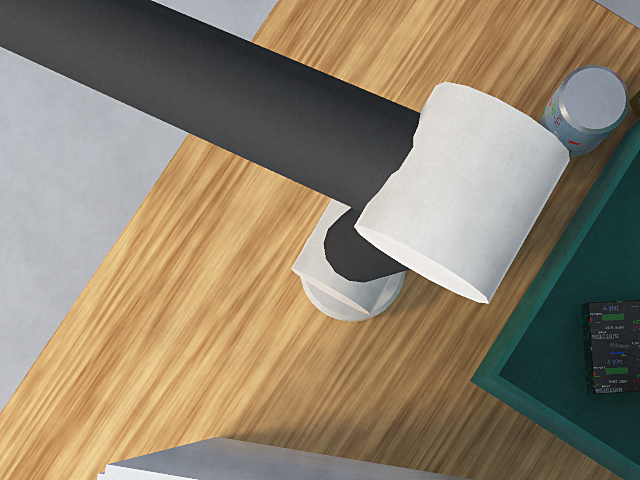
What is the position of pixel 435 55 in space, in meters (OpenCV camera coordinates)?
(0.118, -0.189, 1.404)

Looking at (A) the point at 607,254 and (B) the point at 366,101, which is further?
(A) the point at 607,254

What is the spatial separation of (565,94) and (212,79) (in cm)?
61.0

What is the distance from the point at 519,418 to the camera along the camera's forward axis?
4.458ft

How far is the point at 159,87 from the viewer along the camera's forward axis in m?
0.751

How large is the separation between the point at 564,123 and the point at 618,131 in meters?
0.130

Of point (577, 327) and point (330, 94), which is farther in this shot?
point (577, 327)

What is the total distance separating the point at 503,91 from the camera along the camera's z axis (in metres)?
1.399

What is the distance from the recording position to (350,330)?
1.371 metres

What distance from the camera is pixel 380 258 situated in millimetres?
894

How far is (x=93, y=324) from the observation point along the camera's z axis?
1.374 metres

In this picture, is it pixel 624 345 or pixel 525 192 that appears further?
pixel 624 345

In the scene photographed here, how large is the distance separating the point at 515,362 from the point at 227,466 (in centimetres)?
56.2

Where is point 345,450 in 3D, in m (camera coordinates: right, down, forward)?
(0.025, 0.208, 1.357)

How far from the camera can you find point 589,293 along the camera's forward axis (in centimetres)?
136.8

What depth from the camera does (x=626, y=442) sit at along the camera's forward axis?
1.350 m

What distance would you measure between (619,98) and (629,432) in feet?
1.086
